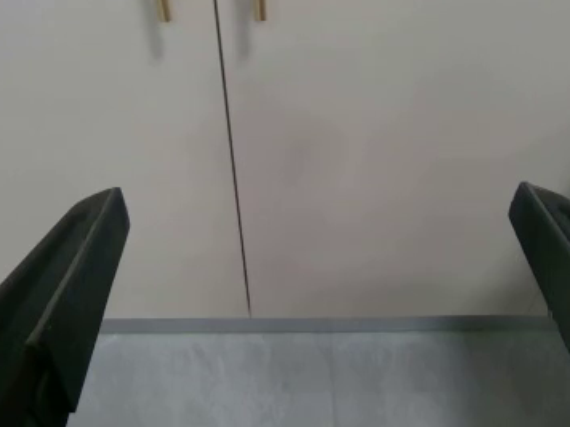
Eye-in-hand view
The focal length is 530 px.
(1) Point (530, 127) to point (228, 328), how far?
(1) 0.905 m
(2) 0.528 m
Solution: 2
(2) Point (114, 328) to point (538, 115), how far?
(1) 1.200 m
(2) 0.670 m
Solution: 2
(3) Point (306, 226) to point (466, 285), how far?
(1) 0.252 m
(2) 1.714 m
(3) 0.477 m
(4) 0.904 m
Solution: 1
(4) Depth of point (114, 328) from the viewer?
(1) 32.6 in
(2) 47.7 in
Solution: 1
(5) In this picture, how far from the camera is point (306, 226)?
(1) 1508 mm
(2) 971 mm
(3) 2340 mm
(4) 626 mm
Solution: 4
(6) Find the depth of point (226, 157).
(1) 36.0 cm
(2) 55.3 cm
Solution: 2
